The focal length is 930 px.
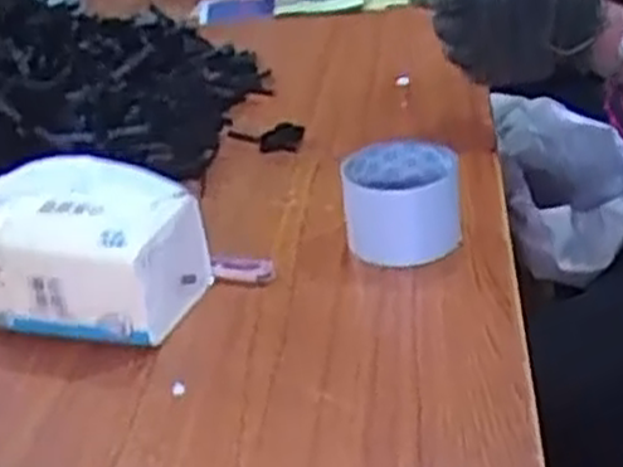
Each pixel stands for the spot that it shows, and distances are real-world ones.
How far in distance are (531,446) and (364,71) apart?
0.558 metres

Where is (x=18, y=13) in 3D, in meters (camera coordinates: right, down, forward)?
(-0.287, -0.217, 0.943)

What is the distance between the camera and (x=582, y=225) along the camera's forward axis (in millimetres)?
815

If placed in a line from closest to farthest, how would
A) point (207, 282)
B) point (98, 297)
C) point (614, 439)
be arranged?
point (98, 297), point (207, 282), point (614, 439)

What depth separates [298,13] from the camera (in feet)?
4.049

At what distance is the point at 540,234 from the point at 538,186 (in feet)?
0.437

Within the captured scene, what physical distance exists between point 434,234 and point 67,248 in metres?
0.248

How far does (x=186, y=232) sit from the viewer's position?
2.013ft

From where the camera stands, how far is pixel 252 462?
1.639ft

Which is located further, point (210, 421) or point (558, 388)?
point (558, 388)

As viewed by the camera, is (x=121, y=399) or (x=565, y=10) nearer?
(x=121, y=399)

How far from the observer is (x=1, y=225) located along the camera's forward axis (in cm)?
60.0

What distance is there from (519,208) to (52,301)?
1.323ft

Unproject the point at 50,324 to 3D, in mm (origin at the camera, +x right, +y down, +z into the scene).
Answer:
(-165, 57, 615)

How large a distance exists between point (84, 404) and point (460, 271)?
0.259 m

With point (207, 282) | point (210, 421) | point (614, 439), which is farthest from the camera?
point (614, 439)

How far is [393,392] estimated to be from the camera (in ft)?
1.787

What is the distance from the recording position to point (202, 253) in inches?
25.34

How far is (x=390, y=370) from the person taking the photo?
562 millimetres

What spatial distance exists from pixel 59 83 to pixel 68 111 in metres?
0.025

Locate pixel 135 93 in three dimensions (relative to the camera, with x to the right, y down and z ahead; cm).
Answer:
(-16.9, -13.5, 91.6)

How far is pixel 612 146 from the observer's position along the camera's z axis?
0.950 m

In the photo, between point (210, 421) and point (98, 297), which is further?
point (98, 297)
